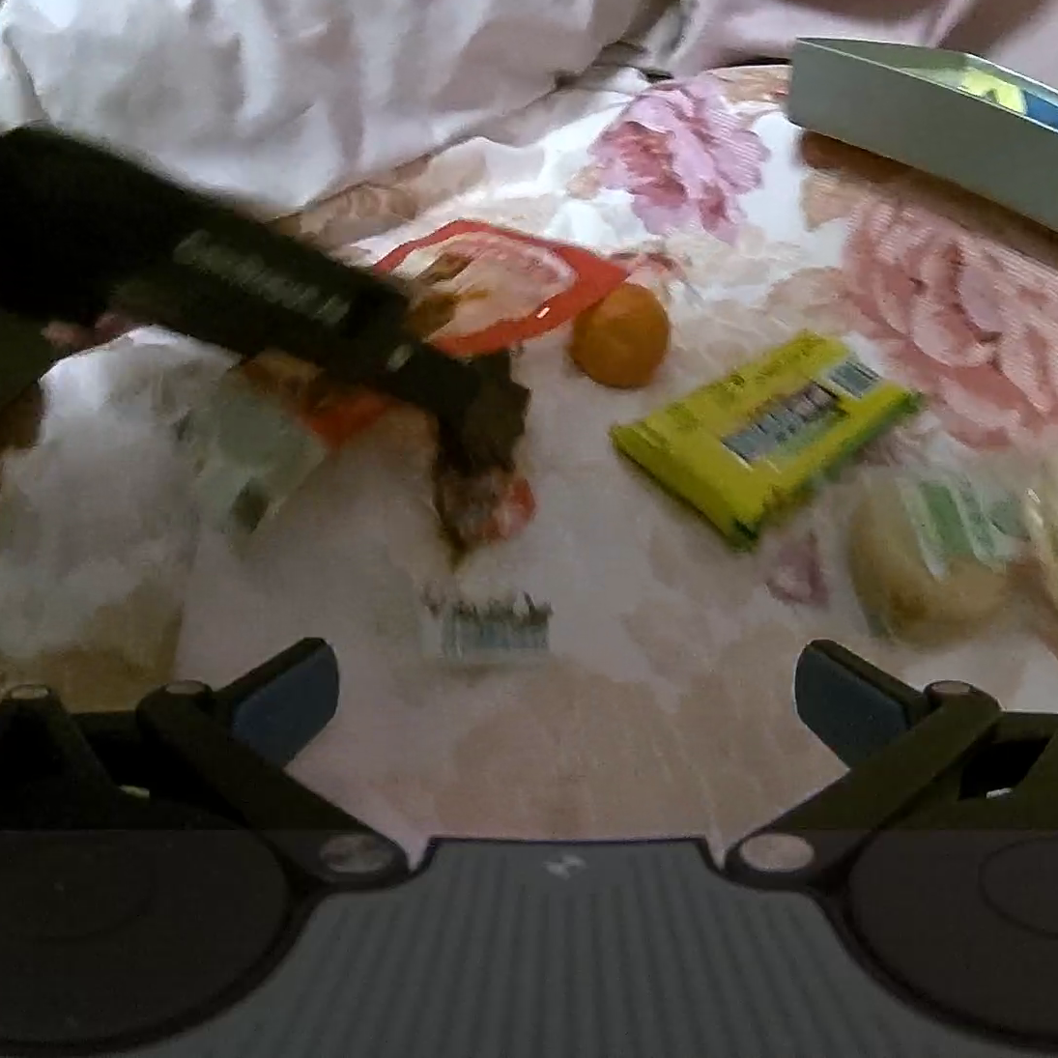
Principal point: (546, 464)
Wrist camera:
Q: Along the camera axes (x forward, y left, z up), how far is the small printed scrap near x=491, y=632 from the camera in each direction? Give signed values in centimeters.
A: (17.7, 1.9, -4.0)
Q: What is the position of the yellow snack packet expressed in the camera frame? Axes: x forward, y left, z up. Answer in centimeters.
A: (20.8, -5.2, 0.7)
